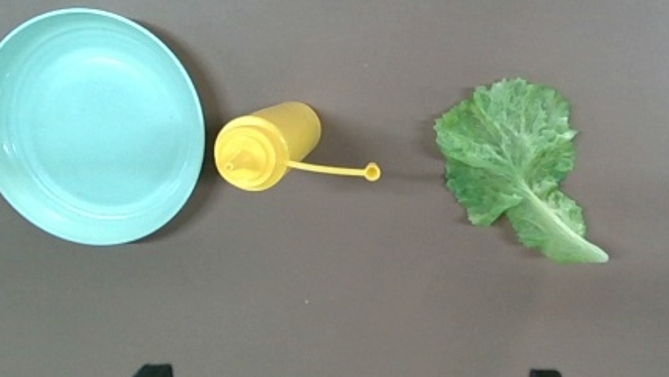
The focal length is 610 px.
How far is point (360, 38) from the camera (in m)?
0.502
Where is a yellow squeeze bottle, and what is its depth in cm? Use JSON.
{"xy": [261, 144], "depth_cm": 36.9}
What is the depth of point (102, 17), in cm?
48.9
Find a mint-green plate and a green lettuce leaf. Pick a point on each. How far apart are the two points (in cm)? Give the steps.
Mint-green plate: at (88, 111), depth ≈ 52.2 cm
Green lettuce leaf: at (505, 140), depth ≈ 49.3 cm
Offset in the image plane ≈ 35.7 cm
Depth offset = 52.2 - 49.3 = 2.9 cm
Straight-line distance = sqrt(offset in the image plane^2 + depth offset^2) = sqrt(35.7^2 + 2.9^2) = 35.8 cm
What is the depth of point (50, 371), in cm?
57.4
